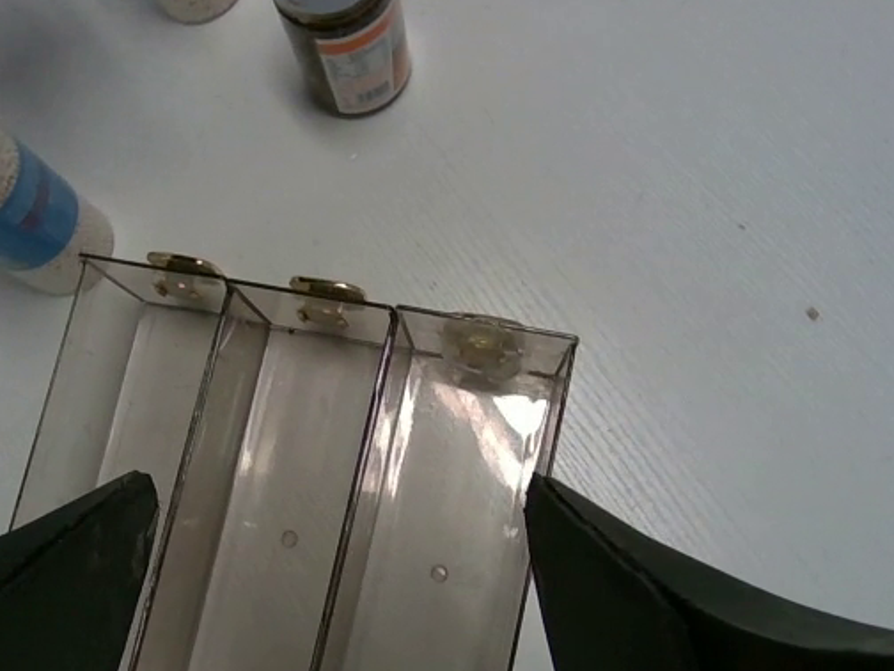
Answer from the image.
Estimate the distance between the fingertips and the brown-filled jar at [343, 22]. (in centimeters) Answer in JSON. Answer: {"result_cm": 26.4}
